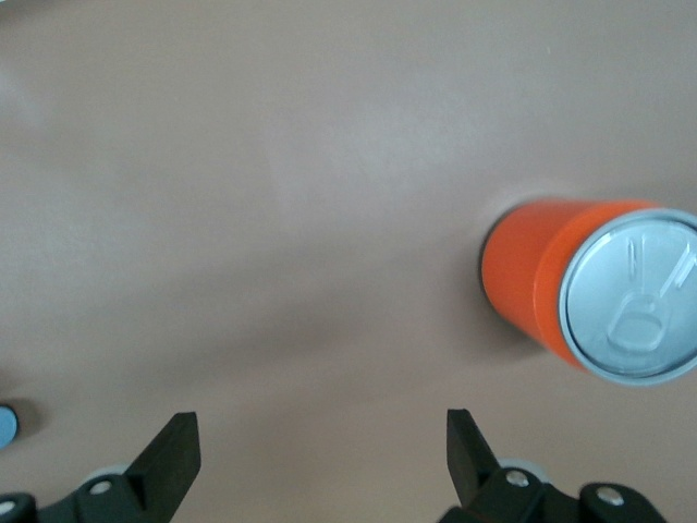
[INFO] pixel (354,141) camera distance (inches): 21.8
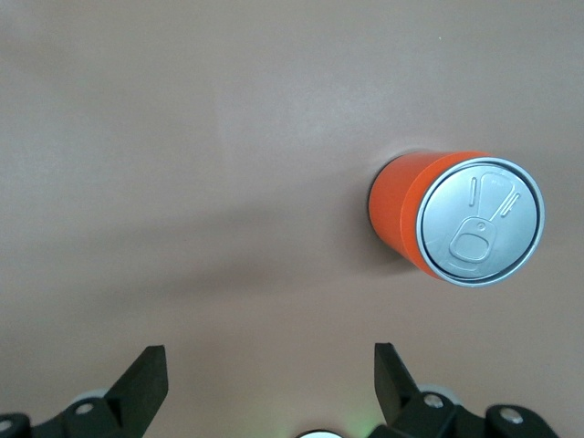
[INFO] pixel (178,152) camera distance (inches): 23.8
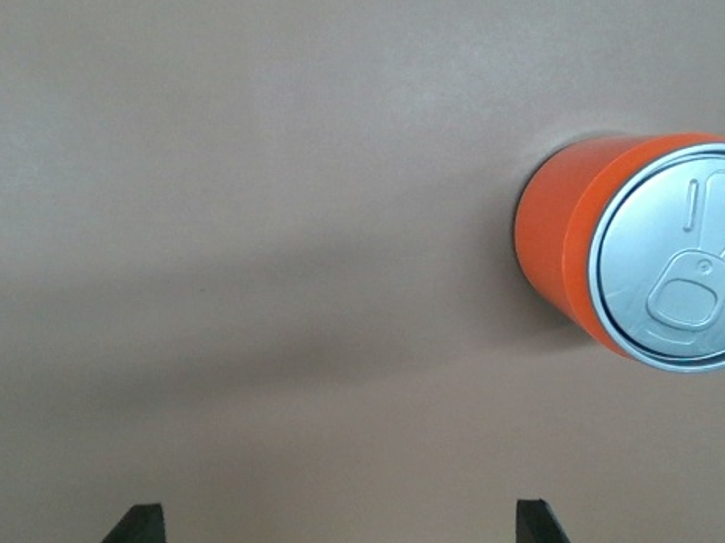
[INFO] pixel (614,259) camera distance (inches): 16.4
